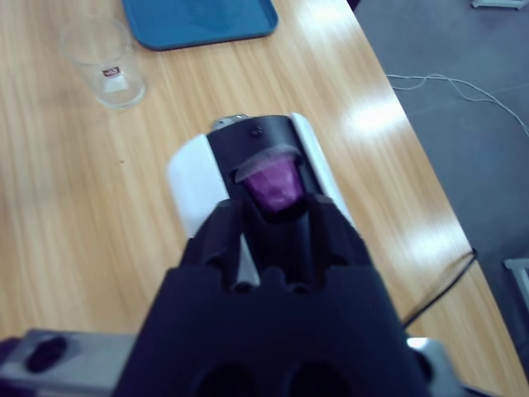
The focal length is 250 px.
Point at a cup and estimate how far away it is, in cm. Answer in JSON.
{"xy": [100, 65], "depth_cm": 26.1}
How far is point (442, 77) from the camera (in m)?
1.599
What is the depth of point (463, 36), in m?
1.758
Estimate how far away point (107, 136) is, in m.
0.324
